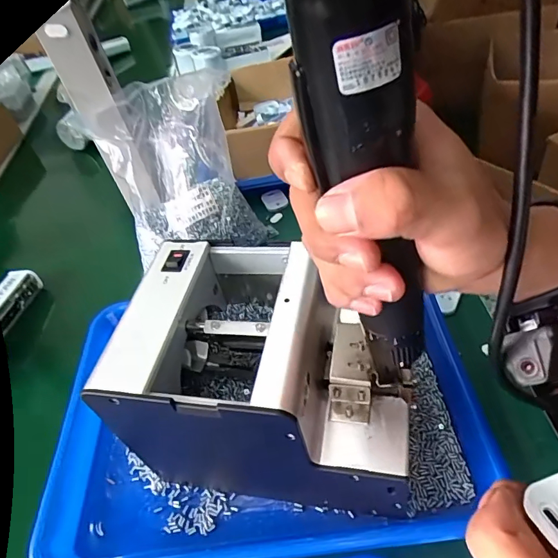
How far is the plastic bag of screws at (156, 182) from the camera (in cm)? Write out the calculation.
Edges: (137, 81), (186, 240)
Physical size: about 16.9 cm
Size in pixels = sqrt((186 - 137)^2 + (240 - 81)^2) = 166 px
Focal length: about 450 px
Depth = focal length * physical size / size in pixels = 450 * 16.9 / 166 = 45.8 cm
